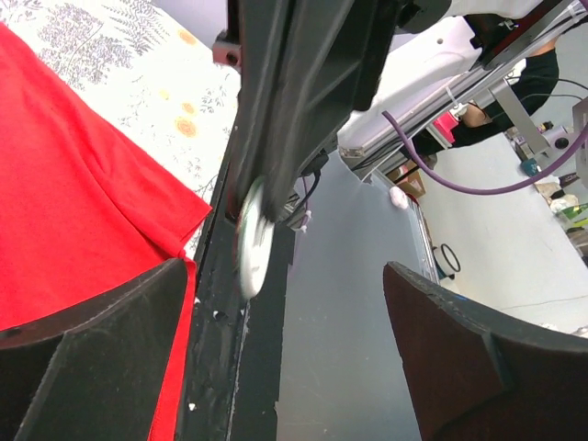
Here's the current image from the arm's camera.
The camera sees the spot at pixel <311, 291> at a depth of 49.8 centimeters.
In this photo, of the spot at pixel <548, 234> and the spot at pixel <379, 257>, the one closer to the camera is the spot at pixel <379, 257>.
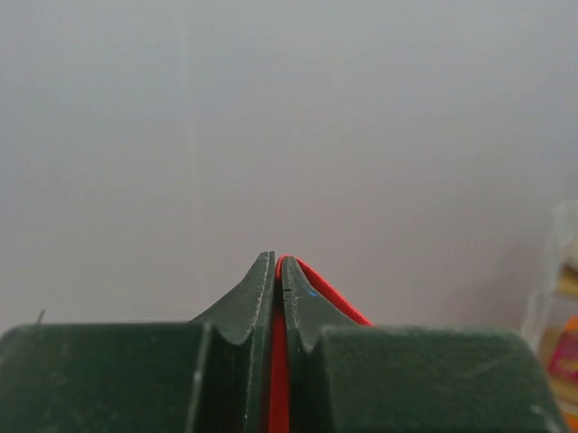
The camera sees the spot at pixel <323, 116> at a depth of 53.1 centimeters.
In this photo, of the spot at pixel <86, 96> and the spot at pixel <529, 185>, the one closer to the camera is the spot at pixel <86, 96>.
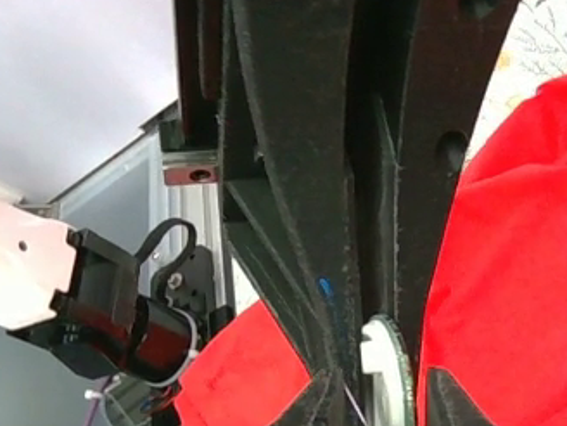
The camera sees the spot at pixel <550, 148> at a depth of 42.2 centimeters.
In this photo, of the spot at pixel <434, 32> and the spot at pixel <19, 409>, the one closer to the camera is the spot at pixel <434, 32>.
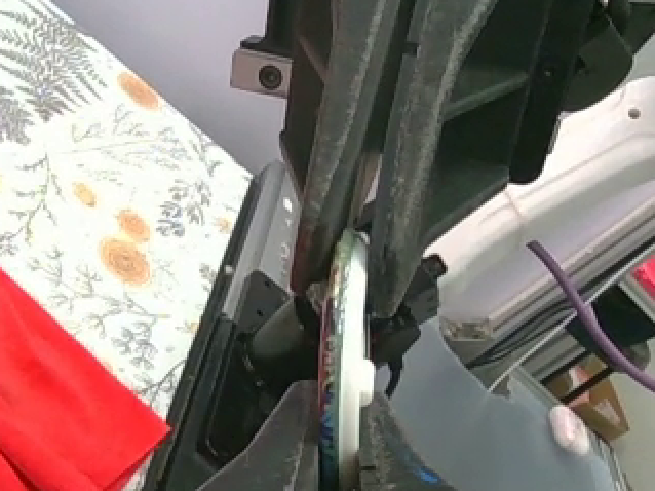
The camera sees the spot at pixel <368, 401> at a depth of 11.3 centimeters.
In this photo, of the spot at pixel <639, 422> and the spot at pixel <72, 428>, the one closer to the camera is the spot at pixel <72, 428>.
